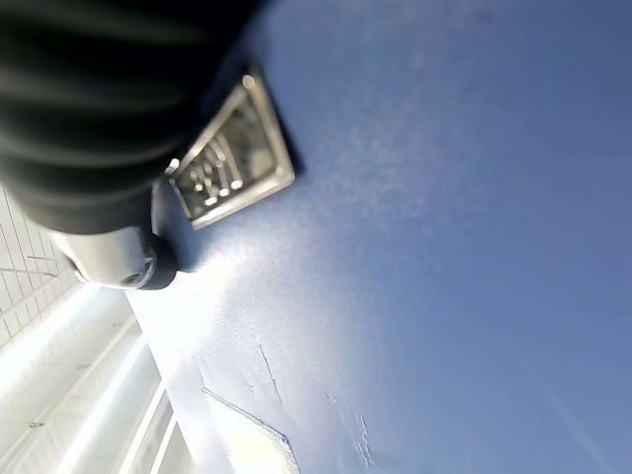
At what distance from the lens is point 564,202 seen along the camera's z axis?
0.049m

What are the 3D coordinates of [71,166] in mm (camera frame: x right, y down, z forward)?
(-50, -19, 69)

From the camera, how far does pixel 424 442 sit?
3.68 inches

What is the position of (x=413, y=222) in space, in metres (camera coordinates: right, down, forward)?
(0.024, -0.006, 0.066)

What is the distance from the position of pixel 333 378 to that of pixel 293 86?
0.093 m

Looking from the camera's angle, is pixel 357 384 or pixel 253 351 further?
pixel 253 351

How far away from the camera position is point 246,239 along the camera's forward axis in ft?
0.366

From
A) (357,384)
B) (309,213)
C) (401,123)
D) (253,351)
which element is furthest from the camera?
(253,351)

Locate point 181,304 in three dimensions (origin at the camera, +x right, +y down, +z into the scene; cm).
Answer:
(-6.7, 2.9, 17.7)

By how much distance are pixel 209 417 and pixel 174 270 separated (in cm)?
12.7

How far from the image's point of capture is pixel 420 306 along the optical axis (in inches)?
2.95

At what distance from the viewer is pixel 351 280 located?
0.084m

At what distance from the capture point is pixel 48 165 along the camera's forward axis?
6.5cm

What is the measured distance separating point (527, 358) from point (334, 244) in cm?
4.7

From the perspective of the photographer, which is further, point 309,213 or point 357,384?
point 357,384

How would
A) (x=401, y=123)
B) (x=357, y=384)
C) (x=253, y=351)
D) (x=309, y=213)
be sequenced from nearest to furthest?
(x=401, y=123), (x=309, y=213), (x=357, y=384), (x=253, y=351)

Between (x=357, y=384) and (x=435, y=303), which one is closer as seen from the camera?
(x=435, y=303)

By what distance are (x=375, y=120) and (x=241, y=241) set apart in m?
0.067

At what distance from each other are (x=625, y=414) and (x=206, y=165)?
11.8cm

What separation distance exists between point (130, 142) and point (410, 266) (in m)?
0.069

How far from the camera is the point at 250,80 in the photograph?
0.073 meters

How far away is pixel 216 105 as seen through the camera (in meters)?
0.080

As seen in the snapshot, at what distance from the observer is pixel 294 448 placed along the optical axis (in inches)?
6.17
